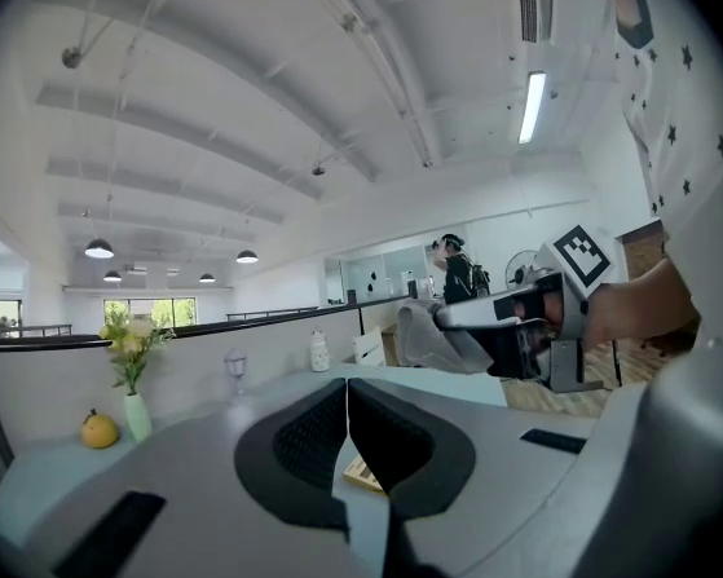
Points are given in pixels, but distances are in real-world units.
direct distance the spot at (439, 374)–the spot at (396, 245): 4.44 metres
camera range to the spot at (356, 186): 4.17 metres
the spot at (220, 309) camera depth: 5.45 metres
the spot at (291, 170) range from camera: 3.39 metres
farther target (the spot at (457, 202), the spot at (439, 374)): the spot at (457, 202)
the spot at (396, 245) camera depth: 4.83 metres
